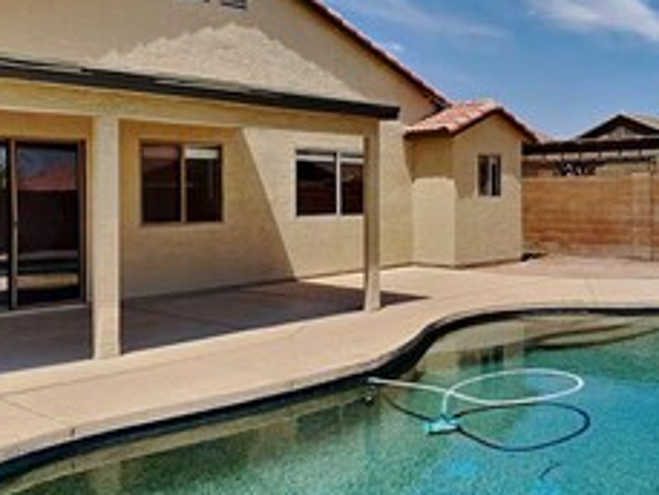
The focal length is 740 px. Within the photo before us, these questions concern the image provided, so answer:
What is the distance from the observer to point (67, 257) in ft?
44.8

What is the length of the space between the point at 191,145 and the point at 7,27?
10.2 ft

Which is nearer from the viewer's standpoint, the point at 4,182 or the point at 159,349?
the point at 159,349

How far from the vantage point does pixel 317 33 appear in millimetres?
15663

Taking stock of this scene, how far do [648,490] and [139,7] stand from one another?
447 inches

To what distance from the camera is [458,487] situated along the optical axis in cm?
616

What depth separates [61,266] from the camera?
1365cm

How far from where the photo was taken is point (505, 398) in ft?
27.1

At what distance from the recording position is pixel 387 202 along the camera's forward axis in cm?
1674

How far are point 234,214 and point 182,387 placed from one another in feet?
22.5

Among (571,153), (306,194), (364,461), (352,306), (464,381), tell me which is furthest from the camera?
(571,153)

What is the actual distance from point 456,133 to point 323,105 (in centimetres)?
592

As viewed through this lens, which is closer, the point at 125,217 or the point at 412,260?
the point at 125,217

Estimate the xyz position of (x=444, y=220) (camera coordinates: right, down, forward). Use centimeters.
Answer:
(261, -61, 1671)

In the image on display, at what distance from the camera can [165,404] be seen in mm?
7539

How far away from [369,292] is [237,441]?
4795 millimetres

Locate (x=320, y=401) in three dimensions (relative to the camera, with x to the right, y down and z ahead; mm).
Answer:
(1, 1592, 8286)

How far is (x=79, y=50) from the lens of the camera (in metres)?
13.0

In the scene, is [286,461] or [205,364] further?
[205,364]

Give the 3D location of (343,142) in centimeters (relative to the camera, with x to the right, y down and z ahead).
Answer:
(39, -219, 1584)

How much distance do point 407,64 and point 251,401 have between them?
10874 millimetres

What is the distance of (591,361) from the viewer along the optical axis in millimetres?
9519

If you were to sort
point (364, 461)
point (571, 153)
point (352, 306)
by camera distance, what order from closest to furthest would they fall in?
point (364, 461) < point (352, 306) < point (571, 153)
